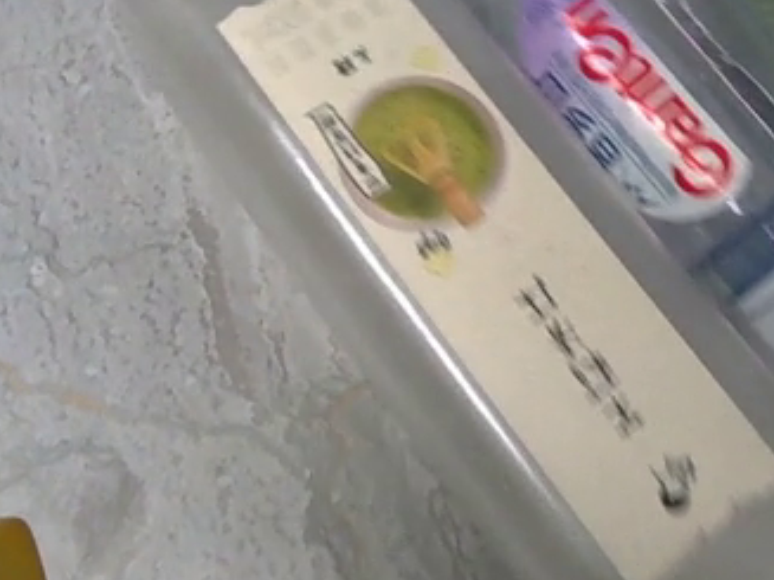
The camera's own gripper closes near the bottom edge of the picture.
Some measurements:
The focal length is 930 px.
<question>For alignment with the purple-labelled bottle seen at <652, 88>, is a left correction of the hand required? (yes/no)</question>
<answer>No</answer>
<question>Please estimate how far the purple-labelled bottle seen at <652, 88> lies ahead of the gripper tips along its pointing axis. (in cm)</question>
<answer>10.4</answer>
